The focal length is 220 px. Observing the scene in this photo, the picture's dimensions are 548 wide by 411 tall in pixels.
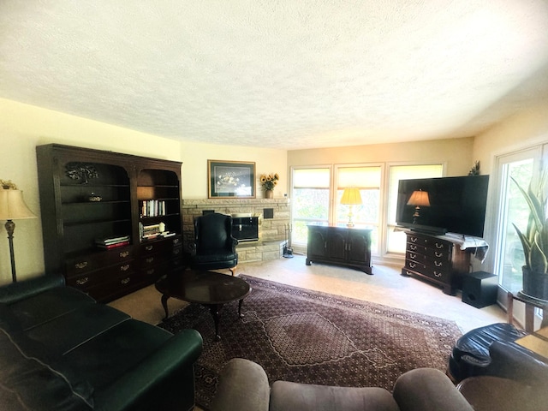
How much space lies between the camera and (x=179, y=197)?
4020mm

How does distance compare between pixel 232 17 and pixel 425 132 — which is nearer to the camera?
pixel 232 17

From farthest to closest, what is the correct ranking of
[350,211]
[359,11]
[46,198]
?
[350,211], [46,198], [359,11]

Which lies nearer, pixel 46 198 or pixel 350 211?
pixel 46 198

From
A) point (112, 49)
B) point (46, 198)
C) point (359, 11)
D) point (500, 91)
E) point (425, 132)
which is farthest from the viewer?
point (425, 132)

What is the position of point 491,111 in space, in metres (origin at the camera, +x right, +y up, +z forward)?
(2.50, 1.07, 2.57)

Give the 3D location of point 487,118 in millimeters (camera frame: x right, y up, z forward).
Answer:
(2679, 1090, 2811)

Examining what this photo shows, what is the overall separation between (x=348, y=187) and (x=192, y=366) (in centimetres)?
378

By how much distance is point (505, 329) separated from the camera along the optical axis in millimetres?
1789

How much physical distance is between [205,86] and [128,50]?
62cm

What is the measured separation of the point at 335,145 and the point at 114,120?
3773mm

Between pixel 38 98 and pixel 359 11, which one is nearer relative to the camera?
pixel 359 11

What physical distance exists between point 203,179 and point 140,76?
9.19 feet

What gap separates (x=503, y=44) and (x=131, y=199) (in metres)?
4.03

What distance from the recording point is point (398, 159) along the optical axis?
425 centimetres

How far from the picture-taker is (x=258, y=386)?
41.9 inches

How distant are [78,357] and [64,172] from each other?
7.75 feet

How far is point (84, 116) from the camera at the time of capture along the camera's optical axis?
282 cm

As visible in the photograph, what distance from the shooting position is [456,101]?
2.28 m

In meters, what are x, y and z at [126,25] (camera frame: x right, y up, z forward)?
(-0.82, 1.00, 1.25)

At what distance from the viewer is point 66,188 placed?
112 inches

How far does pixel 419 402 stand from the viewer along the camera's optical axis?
102cm

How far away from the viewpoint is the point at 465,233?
10.4 feet
